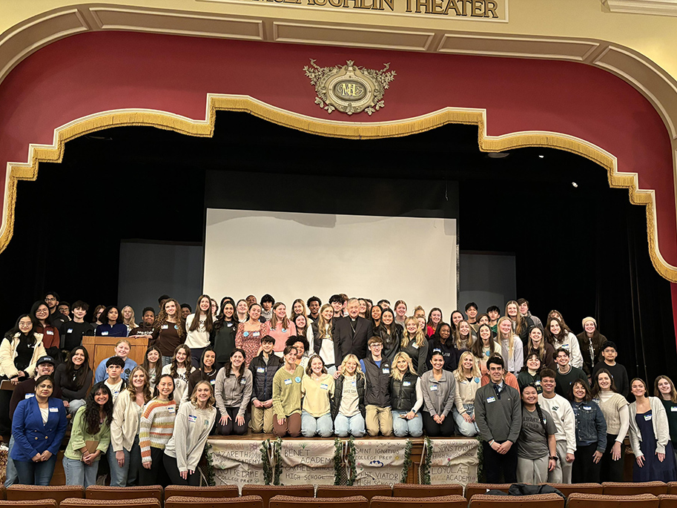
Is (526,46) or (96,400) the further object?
(526,46)

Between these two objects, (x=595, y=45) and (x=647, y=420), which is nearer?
(x=647, y=420)

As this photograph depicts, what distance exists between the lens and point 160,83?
687 centimetres

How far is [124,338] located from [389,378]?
272 cm

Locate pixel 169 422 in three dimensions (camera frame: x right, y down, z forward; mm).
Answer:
(-1403, 1397, 5374)

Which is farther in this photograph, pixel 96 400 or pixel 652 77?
pixel 652 77

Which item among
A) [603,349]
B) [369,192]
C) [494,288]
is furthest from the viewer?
[494,288]

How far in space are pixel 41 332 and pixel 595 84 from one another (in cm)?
656

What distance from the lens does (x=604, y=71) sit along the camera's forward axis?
739cm

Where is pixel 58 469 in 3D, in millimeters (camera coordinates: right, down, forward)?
(-2463, 1890, 5707)

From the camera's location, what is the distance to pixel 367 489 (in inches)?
161

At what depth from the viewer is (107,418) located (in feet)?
17.3

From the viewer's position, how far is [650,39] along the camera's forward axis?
6.98 m

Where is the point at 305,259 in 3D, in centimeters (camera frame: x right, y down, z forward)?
(-51, 9, 981)

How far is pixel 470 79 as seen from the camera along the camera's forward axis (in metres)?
7.24

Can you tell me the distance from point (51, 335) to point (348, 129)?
3.77m

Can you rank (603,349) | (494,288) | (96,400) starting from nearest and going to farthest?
1. (96,400)
2. (603,349)
3. (494,288)

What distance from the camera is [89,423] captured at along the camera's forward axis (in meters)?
5.18

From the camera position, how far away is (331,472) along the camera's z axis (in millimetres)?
5959

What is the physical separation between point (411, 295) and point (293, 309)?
2.79 m

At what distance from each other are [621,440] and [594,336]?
1.61 m

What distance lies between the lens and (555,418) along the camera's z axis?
18.8 feet

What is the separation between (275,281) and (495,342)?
12.7ft
